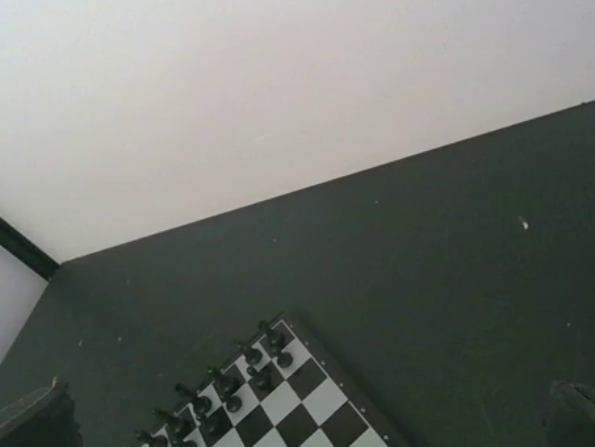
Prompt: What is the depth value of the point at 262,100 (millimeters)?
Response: 644 millimeters

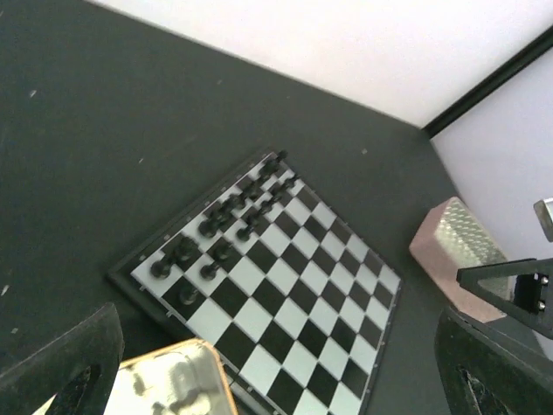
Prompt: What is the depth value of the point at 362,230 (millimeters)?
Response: 525 millimeters

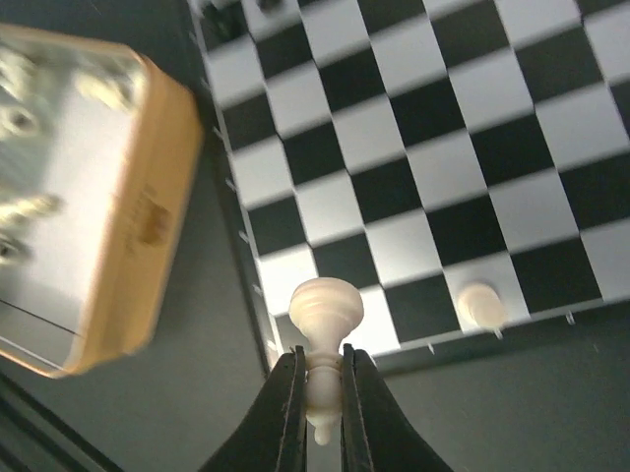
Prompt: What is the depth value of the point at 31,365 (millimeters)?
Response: 208 millimeters

